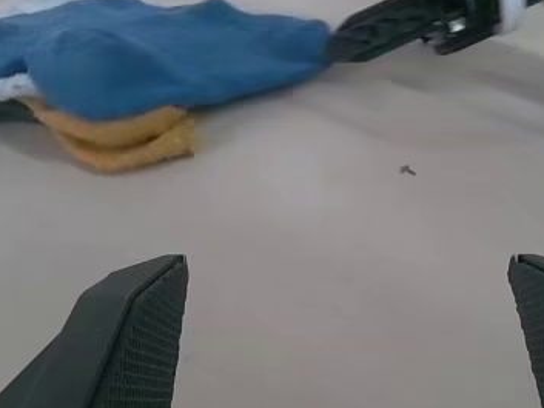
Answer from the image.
Tell me how far into the scene point (450, 116) sits, measured from the camera.
The depth of point (450, 116) is 31 cm.
depth of point (476, 107) relative to point (298, 300), how much more
From the viewpoint, point (476, 107) is farther than point (298, 300) by approximately 11 cm.
Point (65, 97) — depth?
The range from the camera to point (65, 97) is 28 cm.
